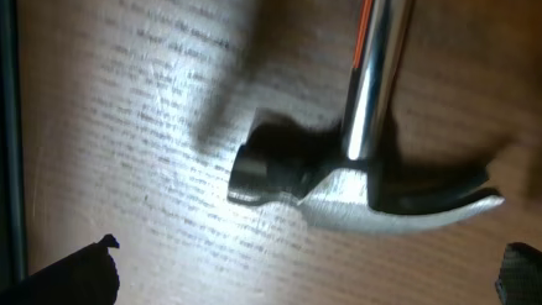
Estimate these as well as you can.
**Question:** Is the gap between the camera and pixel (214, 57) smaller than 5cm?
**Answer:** no

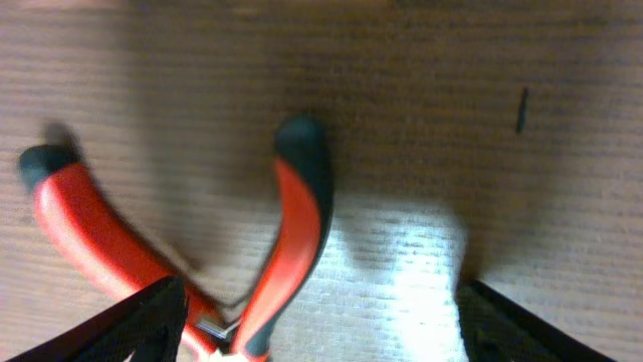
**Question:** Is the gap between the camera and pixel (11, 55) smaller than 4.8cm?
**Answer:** no

